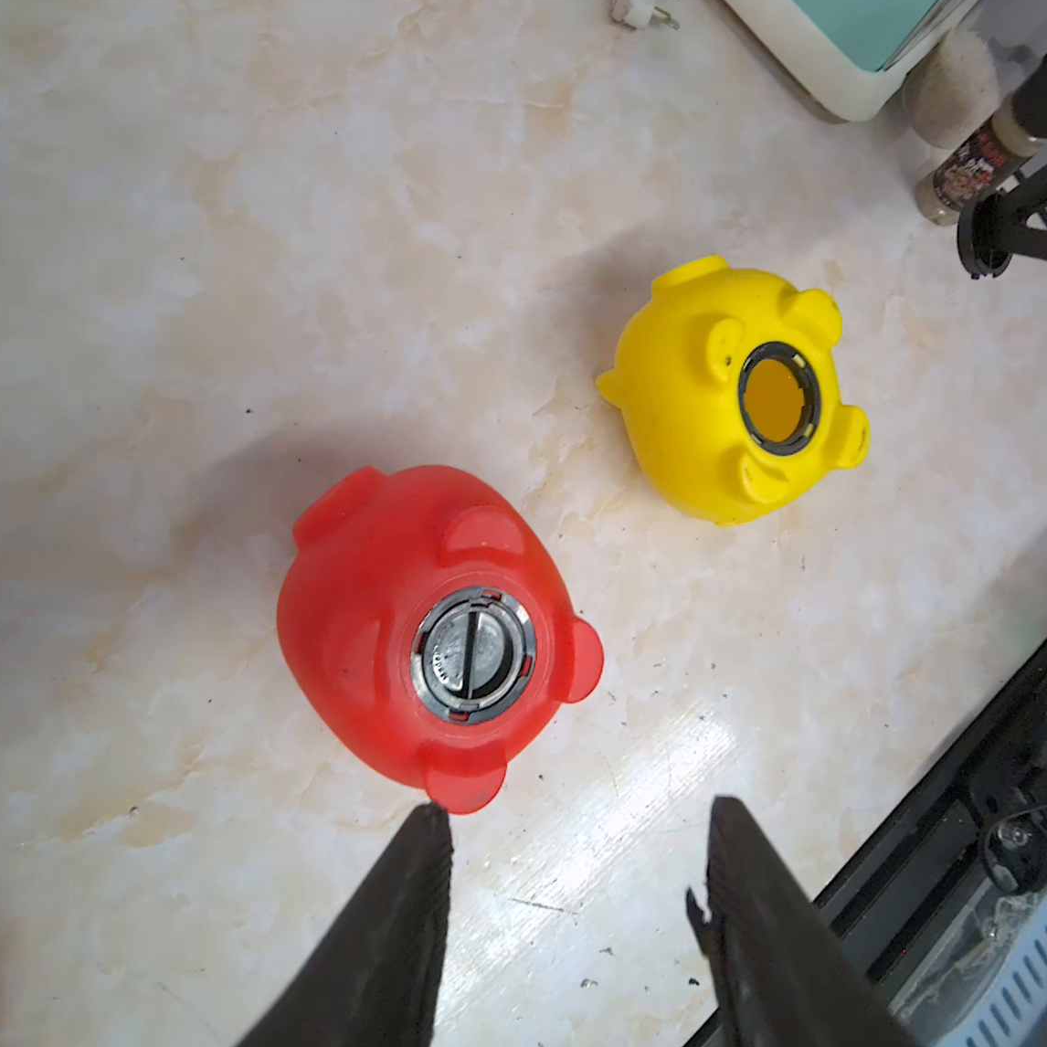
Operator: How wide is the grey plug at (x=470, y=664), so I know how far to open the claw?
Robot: 4.2cm.
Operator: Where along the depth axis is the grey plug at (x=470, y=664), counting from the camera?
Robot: 21.6cm.
